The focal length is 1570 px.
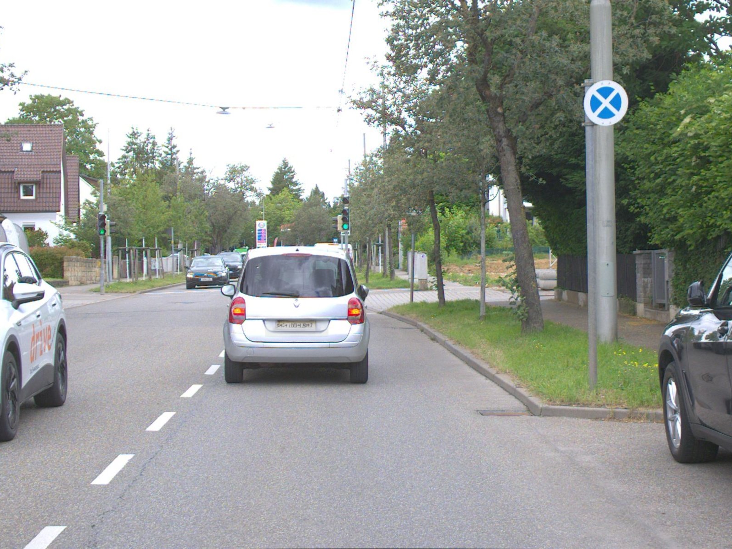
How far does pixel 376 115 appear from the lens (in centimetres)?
3592

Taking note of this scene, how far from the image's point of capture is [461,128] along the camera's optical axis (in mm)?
29120

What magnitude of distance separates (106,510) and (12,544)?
121cm

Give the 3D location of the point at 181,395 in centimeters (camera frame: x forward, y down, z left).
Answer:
(1685, 129, 198)

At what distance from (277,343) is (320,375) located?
0.99m

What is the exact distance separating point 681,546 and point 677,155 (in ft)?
55.5

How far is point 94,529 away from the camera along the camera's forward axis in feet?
29.1

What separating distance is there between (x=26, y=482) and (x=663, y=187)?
52.3 feet

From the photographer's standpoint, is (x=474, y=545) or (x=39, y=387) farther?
(x=39, y=387)

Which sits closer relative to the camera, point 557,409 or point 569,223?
point 557,409

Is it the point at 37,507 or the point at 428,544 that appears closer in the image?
the point at 428,544

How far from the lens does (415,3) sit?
79.6 ft

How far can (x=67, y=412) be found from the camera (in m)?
15.3

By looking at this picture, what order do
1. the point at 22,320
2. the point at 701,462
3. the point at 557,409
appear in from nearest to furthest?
the point at 701,462 → the point at 22,320 → the point at 557,409

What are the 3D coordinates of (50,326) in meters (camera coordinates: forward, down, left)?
(13.95, 0.46, 2.80)

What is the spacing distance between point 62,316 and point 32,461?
3.06 m

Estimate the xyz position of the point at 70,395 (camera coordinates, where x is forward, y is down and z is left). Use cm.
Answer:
(1582, 121, 298)

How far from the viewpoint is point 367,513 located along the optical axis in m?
9.37

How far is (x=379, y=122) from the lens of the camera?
35471 mm

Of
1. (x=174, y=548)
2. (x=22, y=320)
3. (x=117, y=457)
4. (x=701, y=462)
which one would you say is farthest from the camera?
(x=22, y=320)

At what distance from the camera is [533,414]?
15.1 metres

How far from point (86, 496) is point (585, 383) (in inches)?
258

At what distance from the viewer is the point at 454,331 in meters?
27.7
